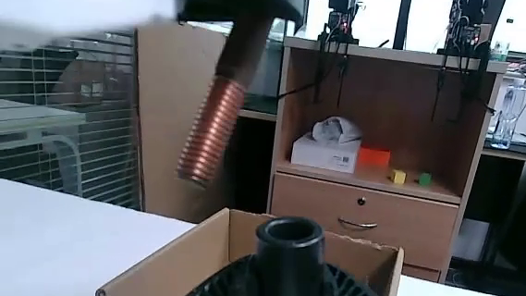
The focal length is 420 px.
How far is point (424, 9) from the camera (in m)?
1.987
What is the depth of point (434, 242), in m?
1.288
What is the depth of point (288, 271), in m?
0.123
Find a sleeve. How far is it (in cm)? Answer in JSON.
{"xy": [289, 264], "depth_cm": 12.2}
